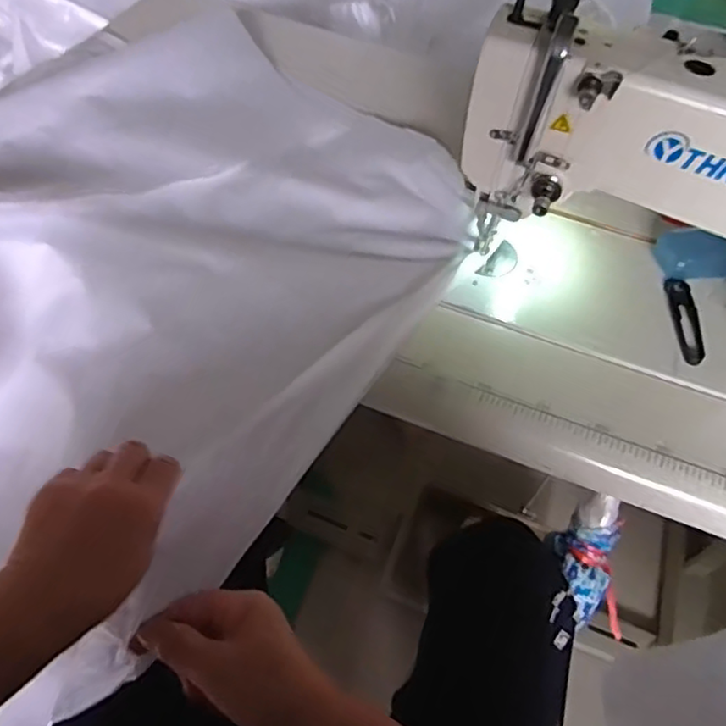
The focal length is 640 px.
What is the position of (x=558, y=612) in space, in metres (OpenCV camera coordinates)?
(0.201, 0.257, 0.663)

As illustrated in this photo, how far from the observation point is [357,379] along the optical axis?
20.47 inches

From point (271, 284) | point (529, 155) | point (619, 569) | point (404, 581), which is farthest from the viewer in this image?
point (619, 569)

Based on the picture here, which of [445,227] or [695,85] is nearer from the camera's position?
[695,85]

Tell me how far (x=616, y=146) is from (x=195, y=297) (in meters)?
0.360

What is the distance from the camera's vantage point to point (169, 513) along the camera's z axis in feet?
1.490

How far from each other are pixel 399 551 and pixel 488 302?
2.202 ft

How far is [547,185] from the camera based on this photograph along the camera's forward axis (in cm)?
52.1

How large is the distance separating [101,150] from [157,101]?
0.307 ft

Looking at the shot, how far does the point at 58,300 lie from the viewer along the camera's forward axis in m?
0.556

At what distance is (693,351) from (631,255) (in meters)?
0.127

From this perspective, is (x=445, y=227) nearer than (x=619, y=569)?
Yes

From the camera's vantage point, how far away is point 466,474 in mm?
1208

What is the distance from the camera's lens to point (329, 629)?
3.558 feet

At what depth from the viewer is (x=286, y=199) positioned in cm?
66.0

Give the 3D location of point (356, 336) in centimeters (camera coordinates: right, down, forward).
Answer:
(-0.6, -2.2, 54.6)

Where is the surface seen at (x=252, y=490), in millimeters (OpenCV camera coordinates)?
(-80, 92, 466)

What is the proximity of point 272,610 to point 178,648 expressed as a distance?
0.059 meters

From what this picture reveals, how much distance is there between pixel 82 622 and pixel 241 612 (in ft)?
0.307

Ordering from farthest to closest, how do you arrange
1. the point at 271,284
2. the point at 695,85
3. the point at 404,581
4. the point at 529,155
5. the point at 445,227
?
the point at 404,581, the point at 445,227, the point at 271,284, the point at 529,155, the point at 695,85

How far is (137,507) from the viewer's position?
1.353ft

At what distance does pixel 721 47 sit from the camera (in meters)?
0.469

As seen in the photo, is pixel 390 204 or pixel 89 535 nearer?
pixel 89 535
